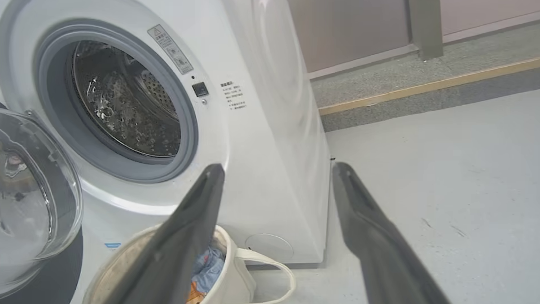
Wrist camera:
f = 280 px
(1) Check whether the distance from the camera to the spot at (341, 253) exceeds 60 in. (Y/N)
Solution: N.
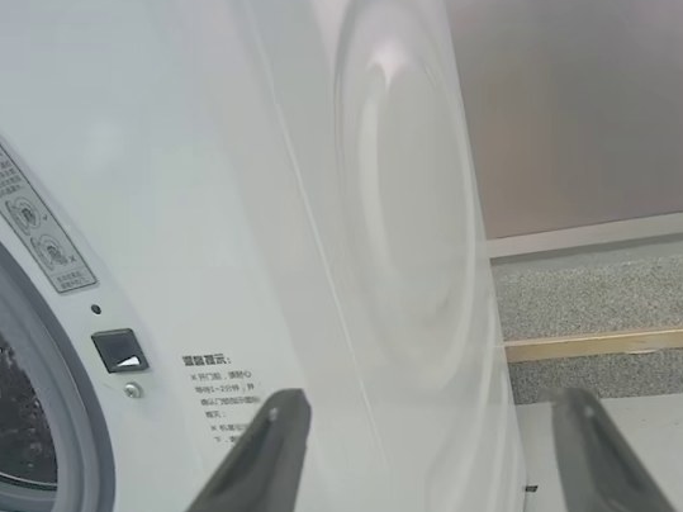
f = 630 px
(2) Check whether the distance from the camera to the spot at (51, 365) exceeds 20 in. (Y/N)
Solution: N.
